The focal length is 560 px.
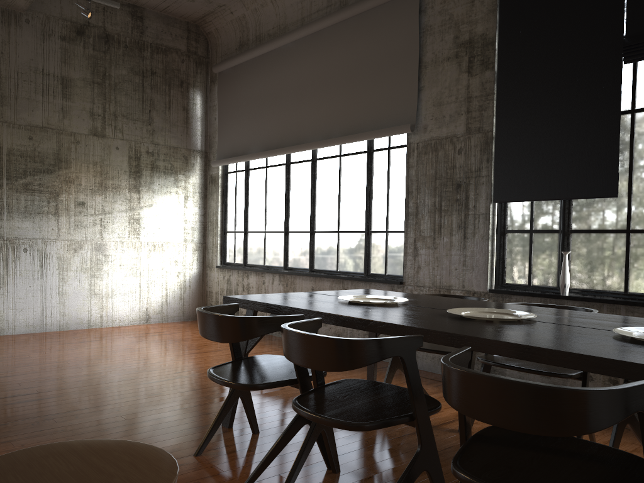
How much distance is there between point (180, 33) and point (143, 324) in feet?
16.5

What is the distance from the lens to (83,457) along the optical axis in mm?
1147

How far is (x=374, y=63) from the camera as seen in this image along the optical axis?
6.94 m

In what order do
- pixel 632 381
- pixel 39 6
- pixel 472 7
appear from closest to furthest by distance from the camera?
pixel 632 381, pixel 472 7, pixel 39 6

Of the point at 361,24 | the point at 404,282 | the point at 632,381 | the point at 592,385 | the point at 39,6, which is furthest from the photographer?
the point at 39,6

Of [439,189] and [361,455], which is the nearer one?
[361,455]

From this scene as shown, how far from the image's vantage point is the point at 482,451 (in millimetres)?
2290

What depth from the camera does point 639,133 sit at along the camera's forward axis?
4.78m

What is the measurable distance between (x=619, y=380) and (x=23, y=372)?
579cm

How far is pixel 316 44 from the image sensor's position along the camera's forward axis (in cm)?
773

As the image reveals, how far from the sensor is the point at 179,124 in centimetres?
970

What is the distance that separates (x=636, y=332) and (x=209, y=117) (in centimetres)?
862

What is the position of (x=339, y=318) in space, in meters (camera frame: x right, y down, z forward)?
(0.10, 0.35, 3.33)

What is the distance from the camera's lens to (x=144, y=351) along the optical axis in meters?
7.12

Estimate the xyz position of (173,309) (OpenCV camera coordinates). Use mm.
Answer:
(-2601, 868, 9747)

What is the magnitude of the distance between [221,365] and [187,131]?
6931 mm

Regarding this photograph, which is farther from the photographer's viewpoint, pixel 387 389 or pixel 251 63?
pixel 251 63

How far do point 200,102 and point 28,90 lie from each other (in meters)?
2.80

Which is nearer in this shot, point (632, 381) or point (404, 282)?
point (632, 381)

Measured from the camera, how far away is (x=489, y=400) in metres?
1.89

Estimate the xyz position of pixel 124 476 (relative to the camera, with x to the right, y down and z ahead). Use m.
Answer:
(-0.38, 0.41, 1.06)

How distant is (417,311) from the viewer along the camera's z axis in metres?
3.59

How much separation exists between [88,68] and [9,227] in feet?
8.96
